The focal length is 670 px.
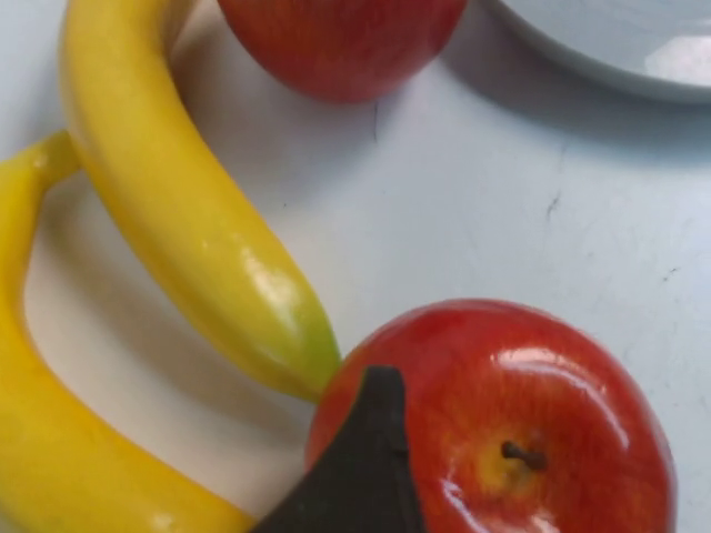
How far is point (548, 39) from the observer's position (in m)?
0.221

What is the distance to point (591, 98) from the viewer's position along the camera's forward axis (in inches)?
8.82

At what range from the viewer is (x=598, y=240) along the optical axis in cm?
20.7

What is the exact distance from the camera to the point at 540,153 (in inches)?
8.62

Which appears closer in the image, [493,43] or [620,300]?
[620,300]

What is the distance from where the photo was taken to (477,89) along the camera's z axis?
22.9 cm

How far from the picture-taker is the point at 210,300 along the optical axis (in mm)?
179

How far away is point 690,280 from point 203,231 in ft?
0.467

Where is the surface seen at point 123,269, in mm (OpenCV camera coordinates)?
(-75, -2, 222)

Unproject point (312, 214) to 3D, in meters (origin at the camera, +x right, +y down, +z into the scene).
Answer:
(-0.013, -0.020, 0.220)

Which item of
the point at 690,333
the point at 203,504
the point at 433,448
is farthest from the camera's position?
the point at 690,333

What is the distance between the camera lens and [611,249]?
206 millimetres

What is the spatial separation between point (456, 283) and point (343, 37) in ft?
0.260

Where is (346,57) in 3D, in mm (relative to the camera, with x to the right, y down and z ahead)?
(-1, -61, 187)

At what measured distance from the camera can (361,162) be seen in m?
0.225

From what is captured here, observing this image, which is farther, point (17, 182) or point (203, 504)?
point (17, 182)

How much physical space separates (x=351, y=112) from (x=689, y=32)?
114 mm

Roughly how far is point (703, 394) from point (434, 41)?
12.6cm

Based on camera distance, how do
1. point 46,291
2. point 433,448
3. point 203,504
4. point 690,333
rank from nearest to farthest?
point 433,448 < point 203,504 < point 690,333 < point 46,291

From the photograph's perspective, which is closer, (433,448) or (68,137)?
(433,448)

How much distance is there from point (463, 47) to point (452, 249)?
7.6 centimetres

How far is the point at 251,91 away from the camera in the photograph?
23.9cm

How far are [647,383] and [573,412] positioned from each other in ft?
0.270
